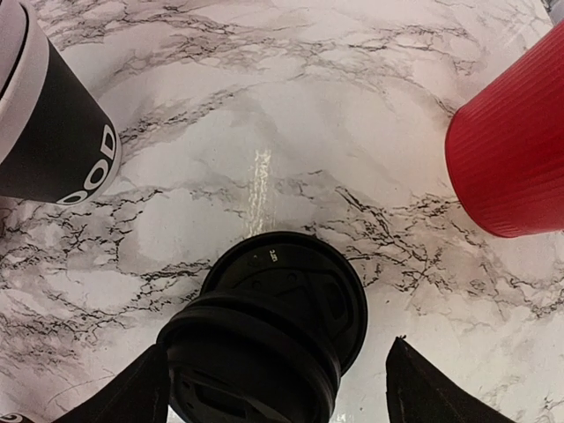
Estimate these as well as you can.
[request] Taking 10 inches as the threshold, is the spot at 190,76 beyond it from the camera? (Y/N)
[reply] N
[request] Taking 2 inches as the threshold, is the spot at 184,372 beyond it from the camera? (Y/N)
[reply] Y
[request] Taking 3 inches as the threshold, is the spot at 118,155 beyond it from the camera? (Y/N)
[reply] Y
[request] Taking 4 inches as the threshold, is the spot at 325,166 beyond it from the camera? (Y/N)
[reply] Y
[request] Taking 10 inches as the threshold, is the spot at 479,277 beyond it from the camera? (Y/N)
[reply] N
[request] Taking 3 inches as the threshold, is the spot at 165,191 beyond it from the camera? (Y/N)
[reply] Y
